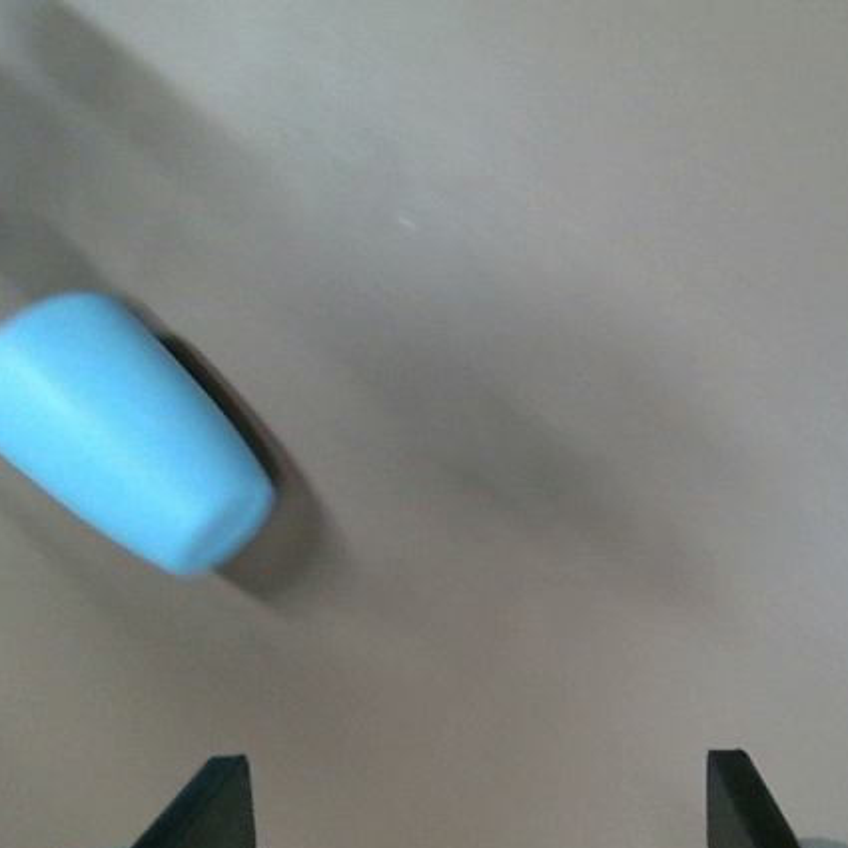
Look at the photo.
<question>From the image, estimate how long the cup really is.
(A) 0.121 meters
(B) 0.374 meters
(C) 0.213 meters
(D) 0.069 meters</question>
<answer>A</answer>
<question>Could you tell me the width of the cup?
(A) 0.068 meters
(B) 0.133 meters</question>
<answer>A</answer>
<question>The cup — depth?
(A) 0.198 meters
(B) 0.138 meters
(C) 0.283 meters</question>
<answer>C</answer>
